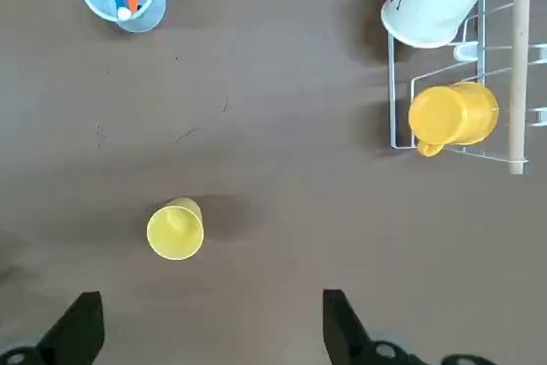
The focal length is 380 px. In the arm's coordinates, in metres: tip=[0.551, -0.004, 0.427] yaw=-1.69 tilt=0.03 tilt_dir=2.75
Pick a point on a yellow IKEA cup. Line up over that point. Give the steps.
Yellow IKEA cup: at (456, 114)
Spot straight below the gripper: (234, 155)
Gap right in the picture ~ 0.240 m
Gap up in the picture ~ 0.063 m
Picture right, in the arm's axes = (cos(yaw), sin(yaw)) = (cos(-1.69), sin(-1.69)) = (-0.119, -0.993)
Picture up, in the arm's axes = (-sin(yaw), cos(yaw)) = (0.993, -0.119)
Move = gap right * picture right + gap up * picture up = 0.240 * (-0.119, -0.993) + 0.063 * (0.993, -0.119) = (0.034, -0.246) m
Goal = tip + move = (0.551, -0.004) + (0.034, -0.246) = (0.585, -0.250) m
Distance to move = sqrt(0.034**2 + (-0.246)**2) = 0.248 m
Lined up before moving (within 0.02 m)? 0.248 >= 0.02, so no
